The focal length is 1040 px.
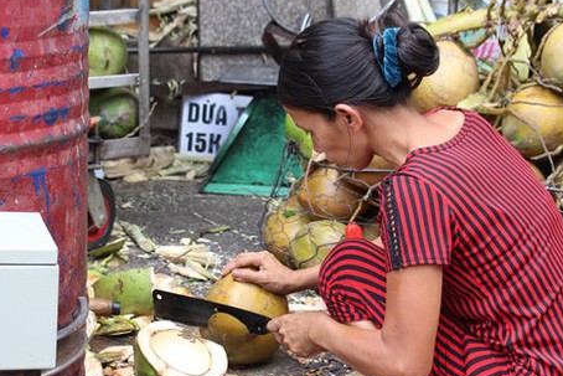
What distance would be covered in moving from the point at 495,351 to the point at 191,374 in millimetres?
804

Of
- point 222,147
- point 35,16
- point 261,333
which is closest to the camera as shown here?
point 35,16

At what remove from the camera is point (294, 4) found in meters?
6.30

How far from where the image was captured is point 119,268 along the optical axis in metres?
4.42

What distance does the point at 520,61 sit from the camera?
3.62 metres

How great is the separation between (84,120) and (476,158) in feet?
2.97

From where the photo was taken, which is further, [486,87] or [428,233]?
[486,87]

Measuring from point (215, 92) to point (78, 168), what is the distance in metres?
3.94

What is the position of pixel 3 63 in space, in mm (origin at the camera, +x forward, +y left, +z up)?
(2107, 559, 249)

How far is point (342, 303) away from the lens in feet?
8.76

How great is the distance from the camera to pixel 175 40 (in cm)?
638

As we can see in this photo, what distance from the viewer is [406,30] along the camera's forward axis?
2350mm

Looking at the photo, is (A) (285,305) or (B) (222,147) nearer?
(A) (285,305)

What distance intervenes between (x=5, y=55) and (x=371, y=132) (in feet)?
2.77

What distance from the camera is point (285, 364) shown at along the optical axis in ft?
10.2

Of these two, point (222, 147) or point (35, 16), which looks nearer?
point (35, 16)

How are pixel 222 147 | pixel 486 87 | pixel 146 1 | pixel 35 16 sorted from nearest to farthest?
pixel 35 16 → pixel 486 87 → pixel 146 1 → pixel 222 147

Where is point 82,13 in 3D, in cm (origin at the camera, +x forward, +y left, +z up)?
(231, 44, 38)

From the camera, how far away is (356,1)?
6038 mm

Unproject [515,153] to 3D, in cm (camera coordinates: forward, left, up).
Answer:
(262, -59, 9)

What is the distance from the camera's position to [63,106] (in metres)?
2.27

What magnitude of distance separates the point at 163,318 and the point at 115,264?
1.52 metres

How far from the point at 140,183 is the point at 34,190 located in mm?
3692
